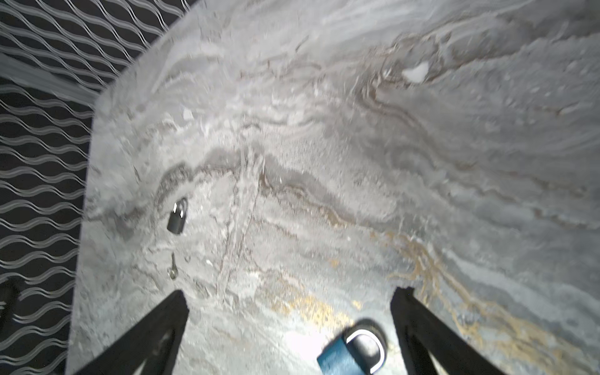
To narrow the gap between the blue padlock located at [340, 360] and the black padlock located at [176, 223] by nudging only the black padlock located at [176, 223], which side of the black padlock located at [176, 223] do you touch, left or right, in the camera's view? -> Left
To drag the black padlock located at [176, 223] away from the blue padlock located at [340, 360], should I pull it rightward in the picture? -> No
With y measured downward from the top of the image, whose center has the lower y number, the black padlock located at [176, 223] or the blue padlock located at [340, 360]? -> The black padlock
